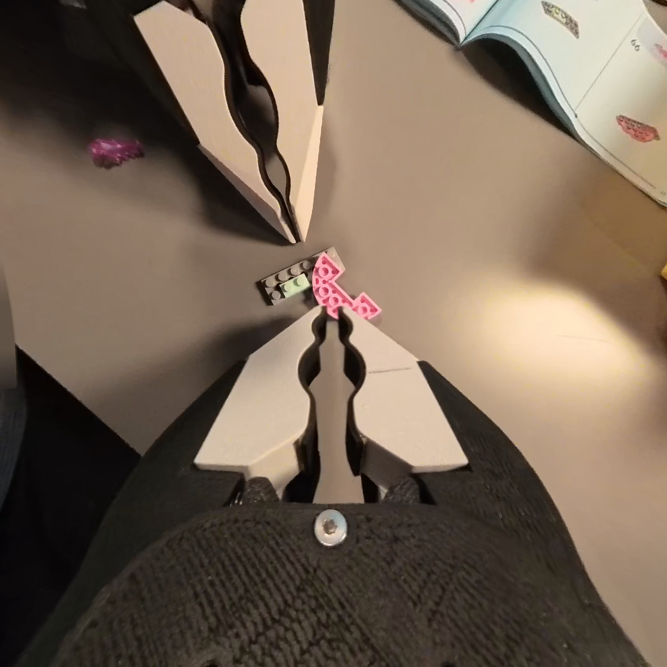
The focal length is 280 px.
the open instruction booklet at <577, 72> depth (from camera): 19.3 cm
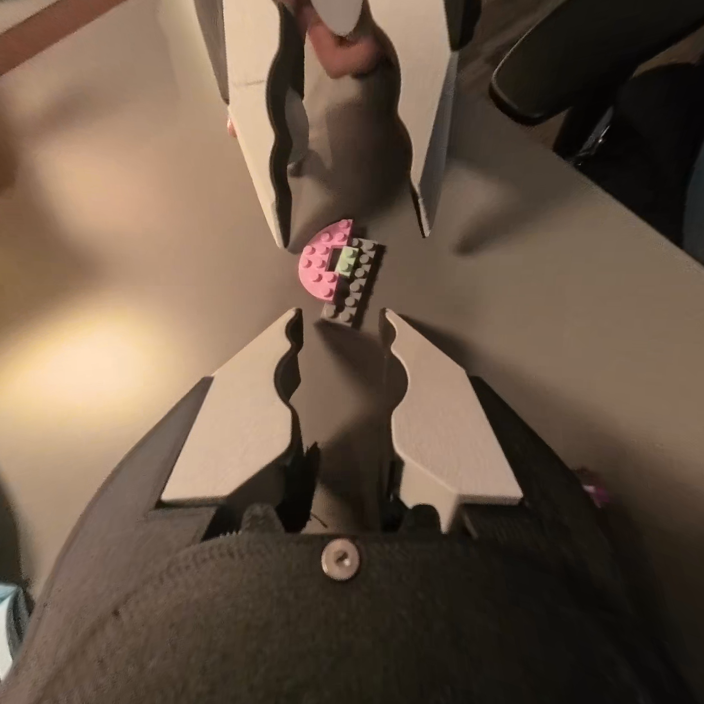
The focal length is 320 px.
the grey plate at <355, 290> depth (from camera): 15.5 cm
